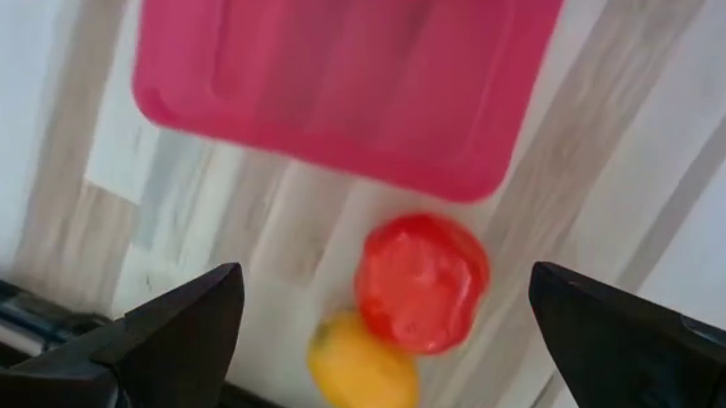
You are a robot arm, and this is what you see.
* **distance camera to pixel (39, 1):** 26.6 cm.
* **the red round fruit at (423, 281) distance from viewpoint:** 23.4 cm.
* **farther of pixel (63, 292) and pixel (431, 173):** Pixel (63, 292).
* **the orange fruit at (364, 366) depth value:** 25.1 cm.
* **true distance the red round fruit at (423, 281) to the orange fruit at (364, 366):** 6.6 cm.
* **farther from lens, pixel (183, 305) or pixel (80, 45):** Pixel (80, 45).
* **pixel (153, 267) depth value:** 30.6 cm.
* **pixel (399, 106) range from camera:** 26.5 cm.
